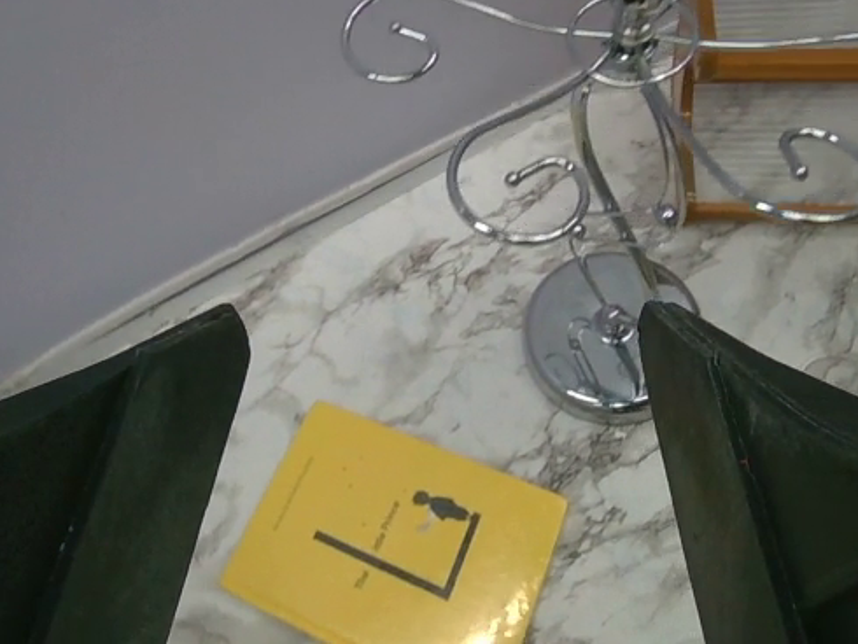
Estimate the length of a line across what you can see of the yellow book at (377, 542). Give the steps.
Physical size ≈ 21.4 cm
Edges: (262, 497), (532, 604)
Apparent size = √((532 - 262)² + (604 - 497)²) = 290 px
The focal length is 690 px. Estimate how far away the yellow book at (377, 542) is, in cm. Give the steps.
Distance = focal length · physical size / apparent size = 690 · 21.4 / 290 = 50.9 cm
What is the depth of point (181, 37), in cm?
49.7
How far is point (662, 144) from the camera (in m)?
0.611
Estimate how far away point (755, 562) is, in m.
0.091
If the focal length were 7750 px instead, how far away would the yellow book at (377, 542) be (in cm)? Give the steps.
Distance = focal length · physical size / apparent size = 7750 · 21.4 / 290 = 571.9 cm
